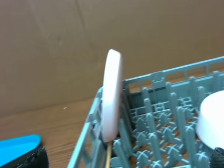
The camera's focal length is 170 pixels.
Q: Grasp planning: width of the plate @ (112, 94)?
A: 2.8 centimetres
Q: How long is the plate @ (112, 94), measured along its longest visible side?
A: 16.2 centimetres
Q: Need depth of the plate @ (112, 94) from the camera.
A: 26.1 centimetres
